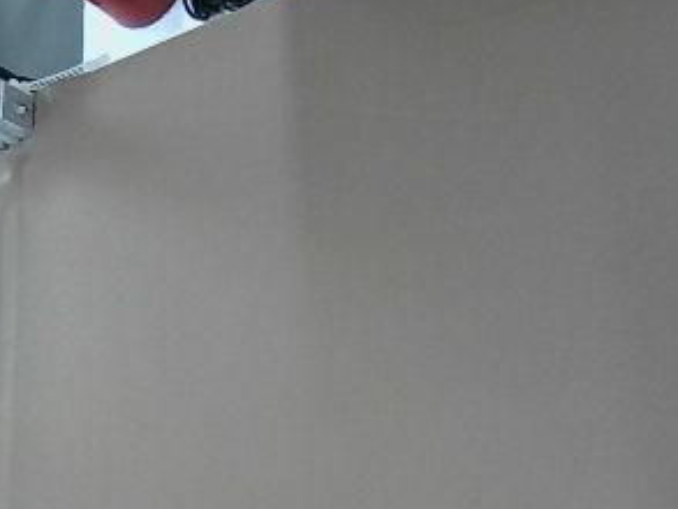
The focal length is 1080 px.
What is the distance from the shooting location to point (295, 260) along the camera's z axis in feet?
1.872

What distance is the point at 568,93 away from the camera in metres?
0.518

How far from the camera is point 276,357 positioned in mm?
556

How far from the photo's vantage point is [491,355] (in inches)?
19.38

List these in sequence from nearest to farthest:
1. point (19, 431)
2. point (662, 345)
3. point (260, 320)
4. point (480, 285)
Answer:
1. point (662, 345)
2. point (480, 285)
3. point (260, 320)
4. point (19, 431)

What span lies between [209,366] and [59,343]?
0.401 feet

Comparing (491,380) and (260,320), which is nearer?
(491,380)

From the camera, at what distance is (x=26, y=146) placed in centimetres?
73.1

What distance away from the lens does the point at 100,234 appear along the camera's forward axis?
662 millimetres

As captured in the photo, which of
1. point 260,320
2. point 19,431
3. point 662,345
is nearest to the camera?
point 662,345

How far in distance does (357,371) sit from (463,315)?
0.060 meters

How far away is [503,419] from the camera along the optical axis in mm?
480

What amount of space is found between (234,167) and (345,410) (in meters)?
0.169

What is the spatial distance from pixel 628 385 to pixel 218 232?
25.0cm

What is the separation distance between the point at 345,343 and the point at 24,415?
0.230 m

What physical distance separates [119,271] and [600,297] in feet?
0.971

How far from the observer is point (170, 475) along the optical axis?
22.39 inches

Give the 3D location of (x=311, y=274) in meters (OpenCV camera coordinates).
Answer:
(-0.015, 0.010, 0.562)

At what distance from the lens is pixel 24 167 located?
2.380 feet

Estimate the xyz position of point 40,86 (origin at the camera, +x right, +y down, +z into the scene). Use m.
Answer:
(-0.207, -0.116, 0.745)

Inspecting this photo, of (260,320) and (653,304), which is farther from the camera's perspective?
(260,320)

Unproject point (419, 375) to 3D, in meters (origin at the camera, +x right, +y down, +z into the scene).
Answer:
(0.038, 0.057, 0.508)

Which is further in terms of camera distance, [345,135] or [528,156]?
[345,135]
